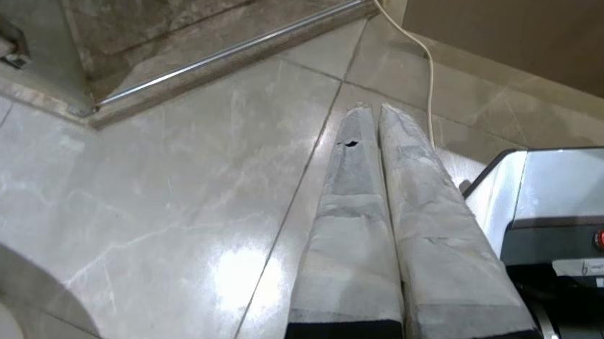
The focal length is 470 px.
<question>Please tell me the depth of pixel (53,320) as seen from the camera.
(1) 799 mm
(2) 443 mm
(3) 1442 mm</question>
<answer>(1)</answer>
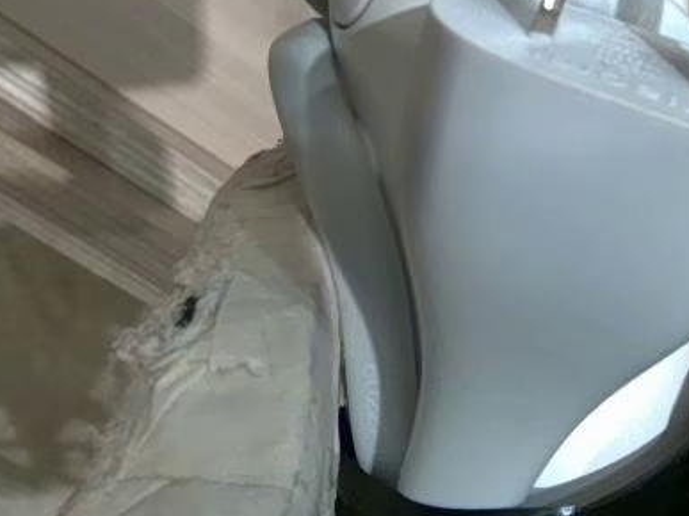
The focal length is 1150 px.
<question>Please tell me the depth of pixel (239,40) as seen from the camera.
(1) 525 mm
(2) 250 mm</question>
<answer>(1)</answer>
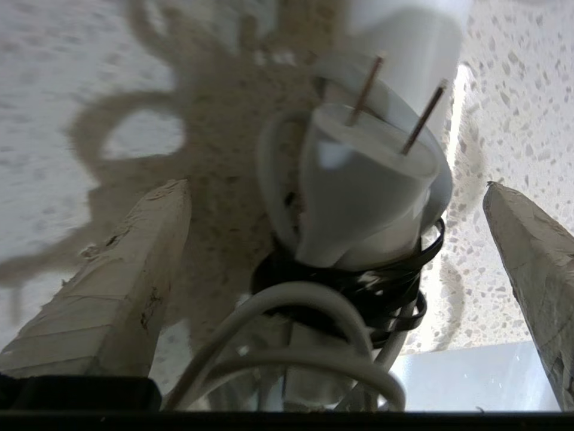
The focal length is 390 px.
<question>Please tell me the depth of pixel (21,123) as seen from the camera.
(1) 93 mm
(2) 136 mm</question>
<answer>(2)</answer>
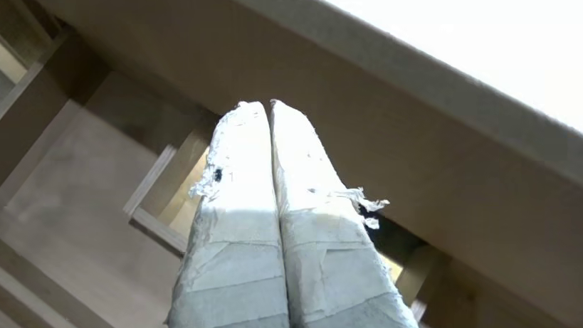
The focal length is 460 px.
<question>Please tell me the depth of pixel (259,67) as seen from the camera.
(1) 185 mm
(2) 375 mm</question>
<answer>(2)</answer>
